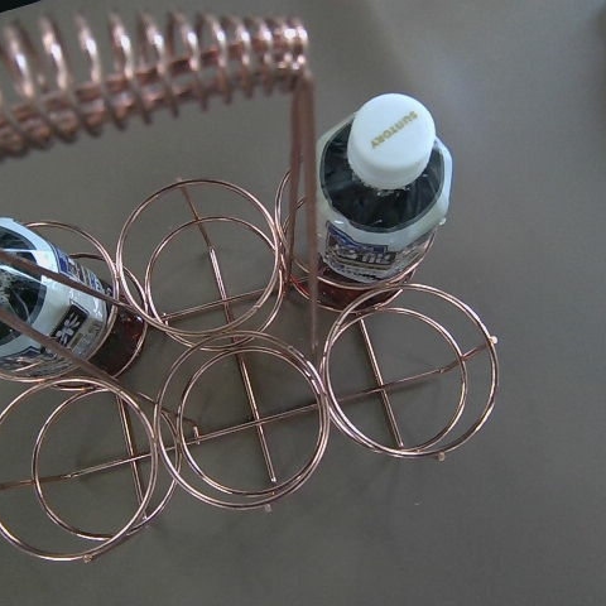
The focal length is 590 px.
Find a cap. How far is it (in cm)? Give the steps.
Location: (393, 133)
Opposite edges: (376, 187), (404, 94)
Apparent size = √((404 - 376)² + (187 - 94)²) = 97 px
Actual size ≈ 3.5 cm
Distance = focal length · actual size / apparent size = 590 · 3.5 / 97 = 21.3 cm
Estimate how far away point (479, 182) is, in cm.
42.7
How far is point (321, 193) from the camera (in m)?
0.247
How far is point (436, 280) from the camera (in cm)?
41.1
